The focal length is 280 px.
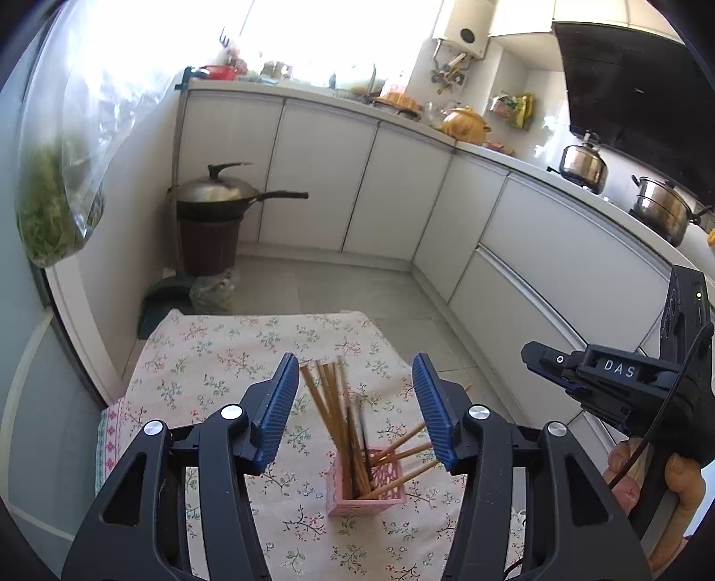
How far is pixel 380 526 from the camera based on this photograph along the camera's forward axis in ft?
0.90

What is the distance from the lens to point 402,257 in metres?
1.47

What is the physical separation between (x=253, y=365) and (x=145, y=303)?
61.3cm

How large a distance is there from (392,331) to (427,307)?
0.31m

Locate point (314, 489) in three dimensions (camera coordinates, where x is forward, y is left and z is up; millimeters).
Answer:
(306, 59, -272)

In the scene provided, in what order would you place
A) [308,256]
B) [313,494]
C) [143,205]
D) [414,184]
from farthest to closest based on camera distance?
[308,256] → [414,184] → [143,205] → [313,494]

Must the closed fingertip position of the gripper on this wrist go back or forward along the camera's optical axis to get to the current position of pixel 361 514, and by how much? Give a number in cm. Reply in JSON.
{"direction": "forward", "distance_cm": 14.7}

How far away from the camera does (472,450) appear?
6.3cm

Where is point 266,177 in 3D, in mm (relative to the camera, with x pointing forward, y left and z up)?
(1020, 374, 471)

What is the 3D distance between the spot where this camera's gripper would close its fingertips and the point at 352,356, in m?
0.42

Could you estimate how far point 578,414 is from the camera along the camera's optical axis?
0.54 metres

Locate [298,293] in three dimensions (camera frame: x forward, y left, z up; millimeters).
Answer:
(1130, 244, -8)

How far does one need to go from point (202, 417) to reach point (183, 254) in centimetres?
76.2

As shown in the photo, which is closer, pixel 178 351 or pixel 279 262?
pixel 178 351

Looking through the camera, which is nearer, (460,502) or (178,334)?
(460,502)

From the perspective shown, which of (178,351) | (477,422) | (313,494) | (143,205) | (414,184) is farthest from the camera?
(414,184)

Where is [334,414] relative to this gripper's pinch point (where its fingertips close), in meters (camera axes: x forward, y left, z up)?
(0.124, 0.022, -0.087)

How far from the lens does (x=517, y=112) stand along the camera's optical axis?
1.18 meters

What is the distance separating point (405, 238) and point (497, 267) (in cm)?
57.2

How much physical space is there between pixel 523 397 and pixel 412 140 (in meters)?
1.13

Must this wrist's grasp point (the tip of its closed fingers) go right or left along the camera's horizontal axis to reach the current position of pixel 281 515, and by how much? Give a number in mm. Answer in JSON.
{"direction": "left", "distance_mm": 97}

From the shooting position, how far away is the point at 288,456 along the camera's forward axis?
13.28 inches

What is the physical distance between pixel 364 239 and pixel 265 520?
1236mm

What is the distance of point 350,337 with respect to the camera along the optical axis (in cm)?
57.9

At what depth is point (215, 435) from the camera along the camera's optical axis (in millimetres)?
62

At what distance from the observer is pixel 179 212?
0.74 m

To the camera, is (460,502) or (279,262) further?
(279,262)
